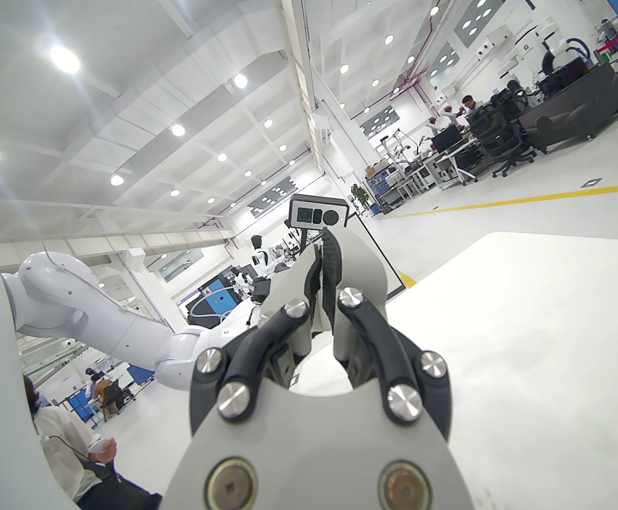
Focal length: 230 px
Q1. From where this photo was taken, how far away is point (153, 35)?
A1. 2.55 m.

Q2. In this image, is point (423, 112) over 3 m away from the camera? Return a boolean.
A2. True

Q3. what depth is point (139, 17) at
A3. 2.29 m.

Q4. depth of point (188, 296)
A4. 6.38 m.

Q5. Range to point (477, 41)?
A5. 5.27 m.

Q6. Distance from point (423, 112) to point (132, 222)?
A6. 8.41 m.

